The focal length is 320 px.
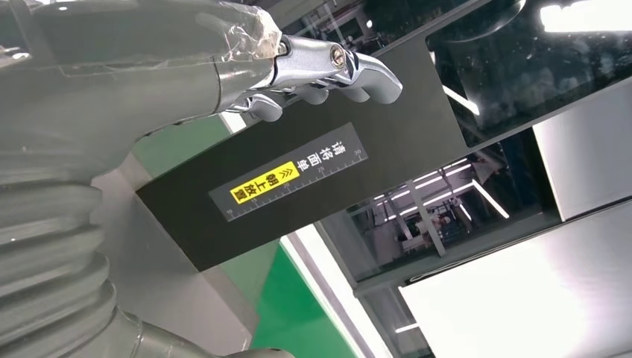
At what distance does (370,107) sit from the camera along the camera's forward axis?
0.340m
